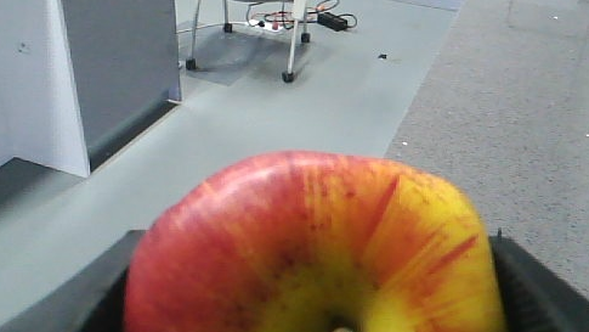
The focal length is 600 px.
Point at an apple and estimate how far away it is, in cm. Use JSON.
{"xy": [315, 294], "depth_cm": 9.7}
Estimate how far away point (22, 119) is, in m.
2.099
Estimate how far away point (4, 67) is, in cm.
200.3
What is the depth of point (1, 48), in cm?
196.3
